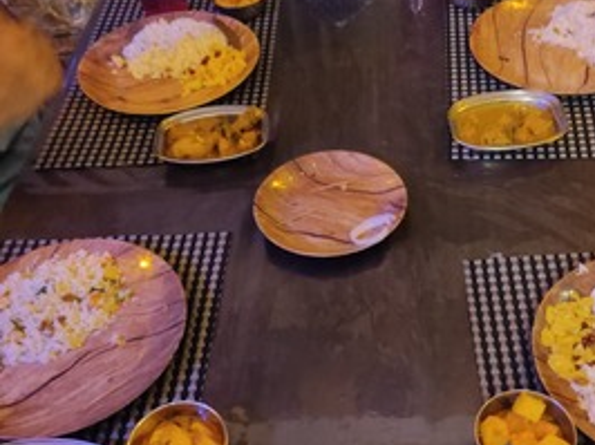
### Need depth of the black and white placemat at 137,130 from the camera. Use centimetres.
Close to 146.1 cm.

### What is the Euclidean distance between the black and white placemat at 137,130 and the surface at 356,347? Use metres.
approx 0.481 m

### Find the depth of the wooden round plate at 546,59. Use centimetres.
It's about 149.3 cm away.

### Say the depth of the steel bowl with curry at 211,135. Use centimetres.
It's 142.2 cm away.

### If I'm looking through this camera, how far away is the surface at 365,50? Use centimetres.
It's 158.1 cm away.

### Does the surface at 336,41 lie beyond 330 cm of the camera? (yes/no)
No

